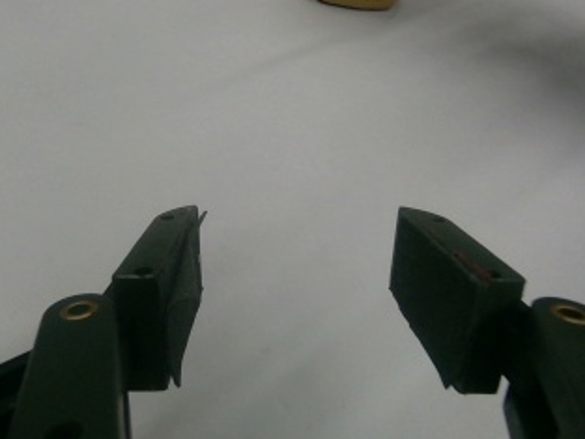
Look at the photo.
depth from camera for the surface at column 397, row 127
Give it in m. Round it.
0.25
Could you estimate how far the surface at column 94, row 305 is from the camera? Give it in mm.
68
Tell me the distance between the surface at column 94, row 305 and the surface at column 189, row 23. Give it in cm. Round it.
25
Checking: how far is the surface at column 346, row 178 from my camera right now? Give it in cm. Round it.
22
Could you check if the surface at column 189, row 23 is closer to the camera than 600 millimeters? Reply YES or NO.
YES
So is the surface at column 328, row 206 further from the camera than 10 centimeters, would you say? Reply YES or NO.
YES
